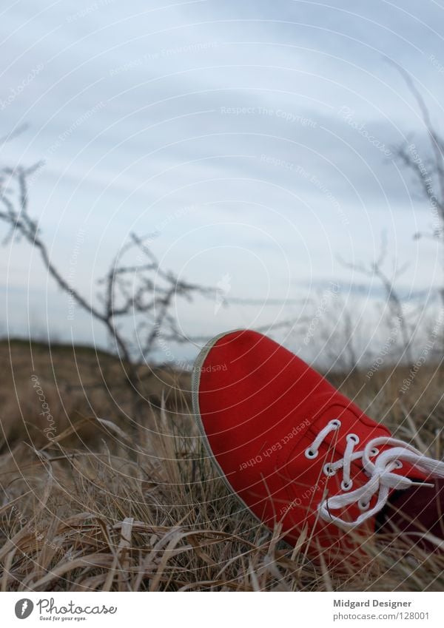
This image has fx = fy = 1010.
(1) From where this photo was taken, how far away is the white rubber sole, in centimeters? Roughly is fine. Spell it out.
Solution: sixty-five centimetres
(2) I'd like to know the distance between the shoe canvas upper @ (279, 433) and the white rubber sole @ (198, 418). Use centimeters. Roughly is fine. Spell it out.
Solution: five centimetres
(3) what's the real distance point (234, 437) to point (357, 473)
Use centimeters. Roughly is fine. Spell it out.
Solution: eight centimetres
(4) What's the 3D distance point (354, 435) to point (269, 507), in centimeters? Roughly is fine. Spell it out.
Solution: eight centimetres
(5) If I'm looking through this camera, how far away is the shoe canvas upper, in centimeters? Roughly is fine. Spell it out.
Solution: sixty-six centimetres
